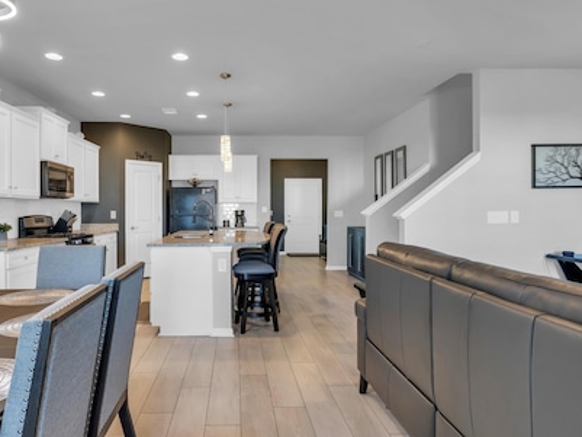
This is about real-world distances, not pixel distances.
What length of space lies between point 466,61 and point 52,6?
12.2ft

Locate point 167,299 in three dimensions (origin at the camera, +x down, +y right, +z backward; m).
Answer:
(0.76, -1.17, -3.48)

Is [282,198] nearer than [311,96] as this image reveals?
No

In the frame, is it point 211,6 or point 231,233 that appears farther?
point 231,233

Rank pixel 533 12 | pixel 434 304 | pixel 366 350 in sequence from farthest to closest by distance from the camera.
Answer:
pixel 533 12 → pixel 366 350 → pixel 434 304

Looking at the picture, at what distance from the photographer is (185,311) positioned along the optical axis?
3499mm

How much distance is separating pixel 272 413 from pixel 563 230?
149 inches

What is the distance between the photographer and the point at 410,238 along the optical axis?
4288 mm

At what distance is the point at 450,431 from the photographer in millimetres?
1588

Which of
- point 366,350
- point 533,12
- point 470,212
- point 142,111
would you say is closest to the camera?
point 366,350

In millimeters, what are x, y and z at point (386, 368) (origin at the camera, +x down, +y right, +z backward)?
(813, 500, -2215)

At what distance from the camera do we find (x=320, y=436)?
2.07 meters

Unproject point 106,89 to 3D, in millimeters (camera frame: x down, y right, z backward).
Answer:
(-1527, -2188, -4259)

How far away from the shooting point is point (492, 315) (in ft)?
4.37

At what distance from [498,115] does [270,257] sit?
9.22 ft

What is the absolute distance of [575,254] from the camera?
4382 millimetres

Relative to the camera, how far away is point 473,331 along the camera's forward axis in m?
1.42

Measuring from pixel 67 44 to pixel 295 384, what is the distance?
325cm

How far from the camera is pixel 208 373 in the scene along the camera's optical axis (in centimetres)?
272

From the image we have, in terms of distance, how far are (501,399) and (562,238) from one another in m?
3.87

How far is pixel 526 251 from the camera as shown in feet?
14.6

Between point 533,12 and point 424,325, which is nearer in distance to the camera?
point 424,325

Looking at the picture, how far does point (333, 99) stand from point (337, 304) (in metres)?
2.63
